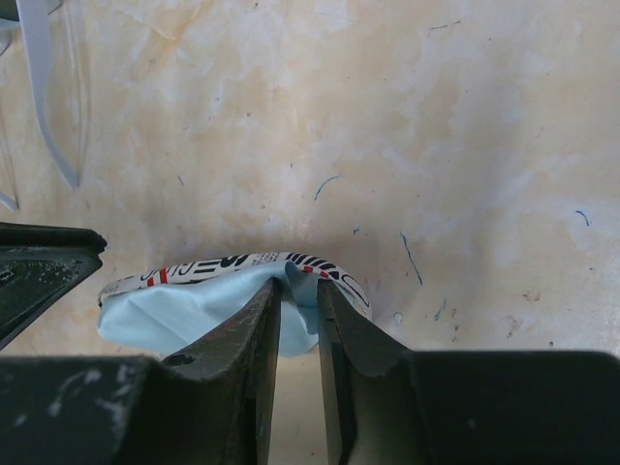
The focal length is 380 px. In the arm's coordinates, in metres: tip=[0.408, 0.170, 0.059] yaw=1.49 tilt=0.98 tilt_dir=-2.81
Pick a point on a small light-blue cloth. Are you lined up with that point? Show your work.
Small light-blue cloth: at (160, 319)
Going straight down, the gripper lands at: (301, 287)
Gap right in the image ≈ -0.084 m
Gap up in the image ≈ -0.024 m
Image right, in the arm's axes = (cos(yaw), sin(yaw)) = (cos(1.49), sin(1.49)) = (0.081, 0.997)
Image up, in the arm's axes = (-sin(yaw), cos(yaw)) = (-0.997, 0.081)
Move = gap right × image right + gap up × image up = -0.084 × (0.081, 0.997) + (-0.024) × (-0.997, 0.081) = (0.017, -0.086) m
Goal = tip + move = (0.408, 0.170) + (0.017, -0.086) = (0.425, 0.084) m
Distance to move = √(0.017² + (-0.086)²) = 0.088 m
Lined up (within 0.02 m)? 0.088 ≥ 0.02, so no
